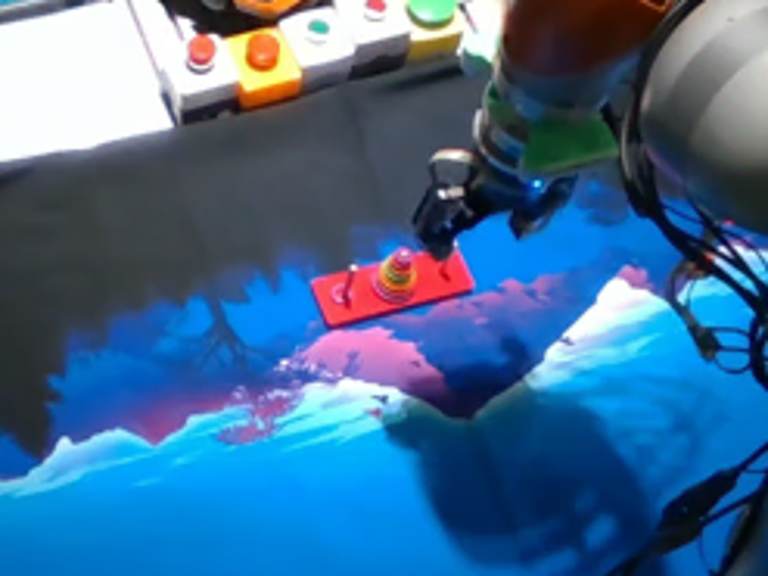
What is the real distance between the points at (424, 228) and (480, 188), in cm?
7.1
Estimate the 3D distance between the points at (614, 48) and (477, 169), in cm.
22.4
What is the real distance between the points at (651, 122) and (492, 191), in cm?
32.2
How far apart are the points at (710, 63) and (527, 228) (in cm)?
48.0
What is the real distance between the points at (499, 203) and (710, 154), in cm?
40.2
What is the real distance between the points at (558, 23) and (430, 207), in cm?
28.2
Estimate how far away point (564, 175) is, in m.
1.26
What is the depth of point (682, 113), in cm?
86.6
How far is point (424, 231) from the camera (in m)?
1.27
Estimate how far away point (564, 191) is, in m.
1.28
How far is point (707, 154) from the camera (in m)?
0.85
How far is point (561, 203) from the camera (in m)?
1.30
